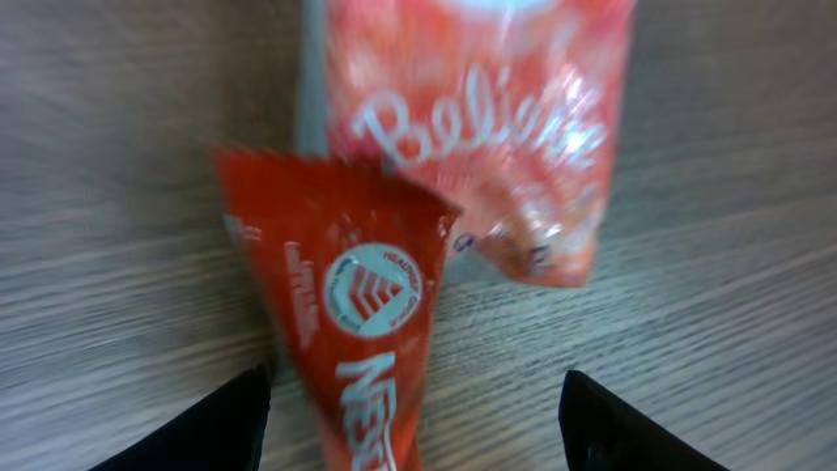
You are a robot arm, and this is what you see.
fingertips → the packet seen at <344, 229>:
5 centimetres
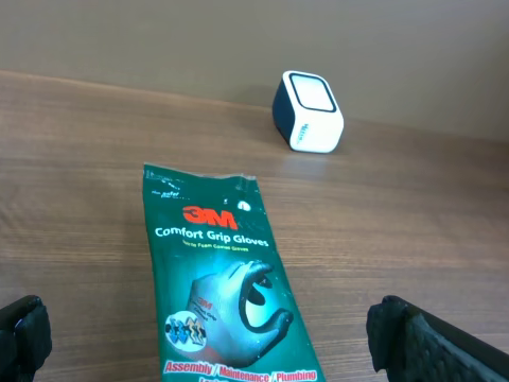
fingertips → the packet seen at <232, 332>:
17 centimetres
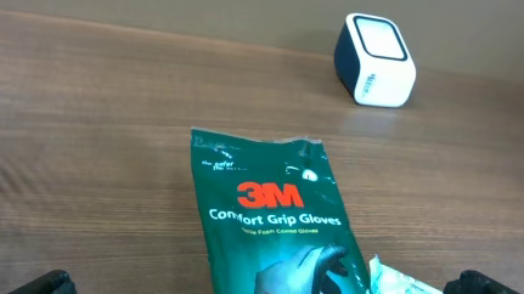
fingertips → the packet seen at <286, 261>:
20 centimetres
